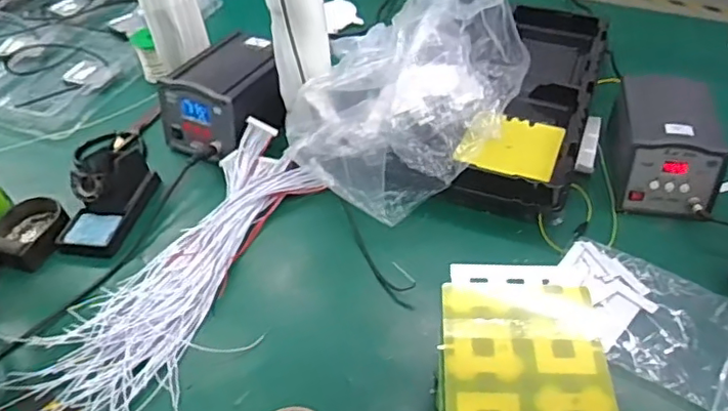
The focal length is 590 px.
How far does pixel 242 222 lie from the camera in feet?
2.494

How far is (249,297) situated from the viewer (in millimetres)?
814

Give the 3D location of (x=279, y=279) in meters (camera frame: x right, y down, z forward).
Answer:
(-0.115, 0.104, 0.828)

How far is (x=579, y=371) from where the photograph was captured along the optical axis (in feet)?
1.536

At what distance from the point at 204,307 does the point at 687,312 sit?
561 millimetres

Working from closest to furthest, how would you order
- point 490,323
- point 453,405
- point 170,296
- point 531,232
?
point 453,405, point 490,323, point 170,296, point 531,232

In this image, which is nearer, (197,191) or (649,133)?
(649,133)

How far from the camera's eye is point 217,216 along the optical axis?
762 mm

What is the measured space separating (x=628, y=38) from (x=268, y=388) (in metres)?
0.932

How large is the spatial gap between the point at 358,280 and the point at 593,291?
32.1cm

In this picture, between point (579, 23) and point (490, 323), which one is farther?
point (579, 23)

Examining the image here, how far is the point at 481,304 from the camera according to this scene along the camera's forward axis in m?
0.525

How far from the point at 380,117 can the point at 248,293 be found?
295 millimetres

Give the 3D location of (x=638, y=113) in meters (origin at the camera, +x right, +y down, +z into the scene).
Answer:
(0.369, -0.122, 0.776)

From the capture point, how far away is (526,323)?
19.99 inches

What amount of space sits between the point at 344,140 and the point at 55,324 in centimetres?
38.3

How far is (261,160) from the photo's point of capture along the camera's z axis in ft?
2.758

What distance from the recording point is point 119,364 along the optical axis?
63.5 centimetres

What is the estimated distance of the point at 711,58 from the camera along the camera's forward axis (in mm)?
1077

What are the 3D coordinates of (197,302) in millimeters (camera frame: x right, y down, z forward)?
(-187, 113, 688)

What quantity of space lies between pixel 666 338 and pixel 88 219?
0.712m

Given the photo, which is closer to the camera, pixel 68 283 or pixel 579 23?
pixel 68 283

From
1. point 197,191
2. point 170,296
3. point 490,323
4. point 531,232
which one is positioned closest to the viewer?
point 490,323
